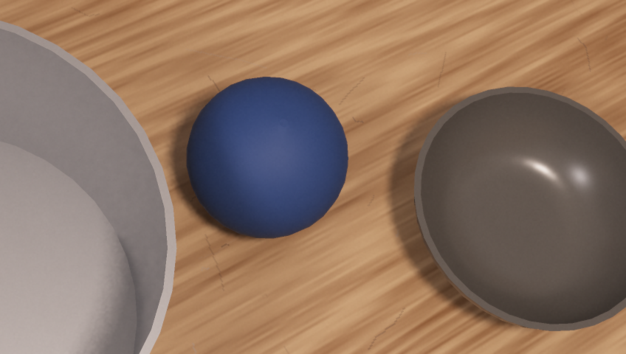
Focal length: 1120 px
As the crow flies, the bowl at <526, 208> to the ball at <267, 157> is 14.6 cm.
When the ball at <267, 157> and point <624, 153> are compared by camera distance, the farther is point <624, 153>.
In camera coordinates, the bowl at <526, 208> has a depth of 51.5 cm.
Comparing point <588, 73> and point <174, 317>, the smaller distance from the camera belongs to point <174, 317>.
The distance between the lens and point <83, 162> is 44.8 cm.
Point <531, 94> sits 50.6 cm from the camera.
